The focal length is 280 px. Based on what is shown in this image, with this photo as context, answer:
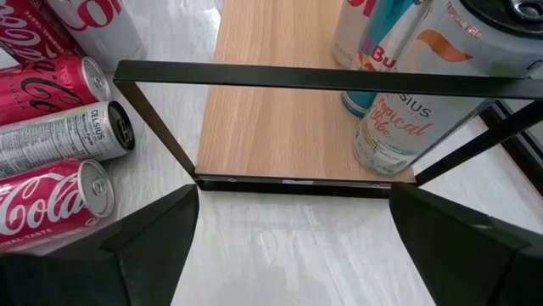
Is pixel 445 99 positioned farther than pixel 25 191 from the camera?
No

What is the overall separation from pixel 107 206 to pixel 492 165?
39.7 centimetres

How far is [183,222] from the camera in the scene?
0.09m

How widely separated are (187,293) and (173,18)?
1.161 ft

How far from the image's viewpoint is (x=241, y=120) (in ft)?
0.88

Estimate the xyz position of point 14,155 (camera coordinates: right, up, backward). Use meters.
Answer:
(-0.228, -0.002, -0.245)

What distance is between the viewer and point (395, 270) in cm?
25.5

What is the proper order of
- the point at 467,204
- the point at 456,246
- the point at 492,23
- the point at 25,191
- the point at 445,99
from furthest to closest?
the point at 467,204 > the point at 25,191 > the point at 445,99 > the point at 492,23 > the point at 456,246

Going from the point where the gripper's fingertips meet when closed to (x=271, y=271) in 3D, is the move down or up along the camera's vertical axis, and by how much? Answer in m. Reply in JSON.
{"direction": "down", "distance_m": 0.089}

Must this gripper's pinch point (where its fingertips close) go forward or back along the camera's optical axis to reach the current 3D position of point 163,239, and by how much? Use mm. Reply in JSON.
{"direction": "back", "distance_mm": 31}

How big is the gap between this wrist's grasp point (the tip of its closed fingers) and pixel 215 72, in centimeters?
6.5

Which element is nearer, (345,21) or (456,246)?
(456,246)

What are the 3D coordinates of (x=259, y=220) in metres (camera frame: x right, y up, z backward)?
(-0.010, -0.065, -0.274)

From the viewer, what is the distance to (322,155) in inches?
9.94

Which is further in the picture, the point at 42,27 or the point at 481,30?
the point at 42,27

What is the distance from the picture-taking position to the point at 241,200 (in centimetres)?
28.3

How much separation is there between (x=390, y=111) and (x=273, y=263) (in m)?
0.17

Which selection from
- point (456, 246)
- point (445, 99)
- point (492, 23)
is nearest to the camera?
point (456, 246)

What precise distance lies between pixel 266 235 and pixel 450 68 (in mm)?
202

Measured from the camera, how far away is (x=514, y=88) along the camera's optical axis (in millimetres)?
119

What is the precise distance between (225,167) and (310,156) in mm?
77

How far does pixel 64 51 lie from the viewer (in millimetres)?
309

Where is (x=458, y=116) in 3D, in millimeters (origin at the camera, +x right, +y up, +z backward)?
(100, 20, -146)

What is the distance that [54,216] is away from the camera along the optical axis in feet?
0.71

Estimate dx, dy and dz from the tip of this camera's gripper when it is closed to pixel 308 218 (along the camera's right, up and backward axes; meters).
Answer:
(0.028, -0.045, -0.166)

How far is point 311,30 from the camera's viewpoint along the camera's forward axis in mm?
317

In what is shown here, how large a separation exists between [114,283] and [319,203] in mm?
239
